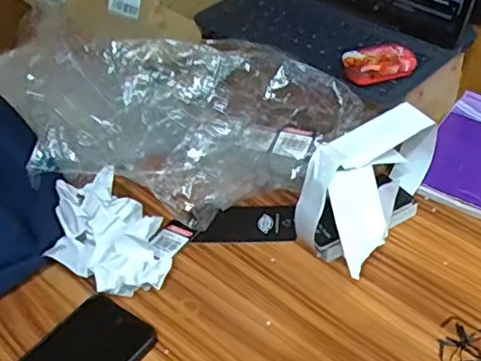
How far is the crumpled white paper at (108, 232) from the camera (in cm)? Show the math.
Edges: (110, 167), (110, 294)
Actual size: about 11.8 cm
Apparent size = 294 - 167 = 127 px
Focal length: about 580 px
Depth = focal length * actual size / apparent size = 580 * 11.8 / 127 = 53.9 cm
